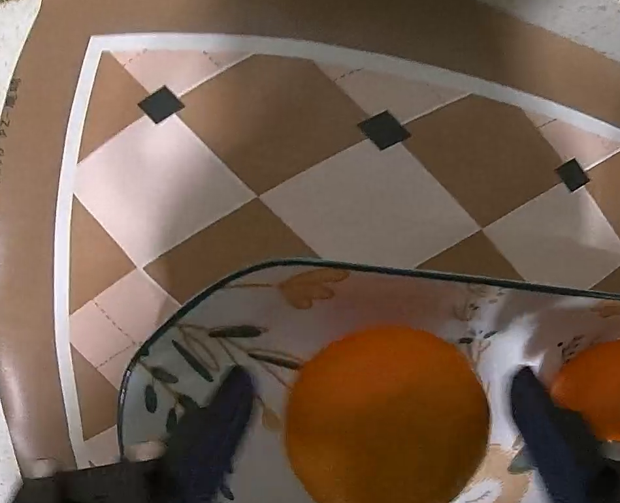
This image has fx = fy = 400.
> What is the distance between the spot at (402, 107) and the spot at (198, 463), measured point to point? In centimetres, please.
Close to 11.7 cm.
> What depth would a depth sensor at the camera report for the spot at (402, 107)? In centimetres, please.
12.3 cm from the camera.
> Estimate how far from the lens the spot at (544, 59) is. In centimetres, please.
Roughly 12.0 cm.
> Which one is deeper in the image, the spot at (51, 107) or the spot at (198, 463)?
It would be the spot at (51, 107).
> What's the depth of the spot at (127, 224) in this frame? In centimetres, please.
Somewhere near 12.6 cm.
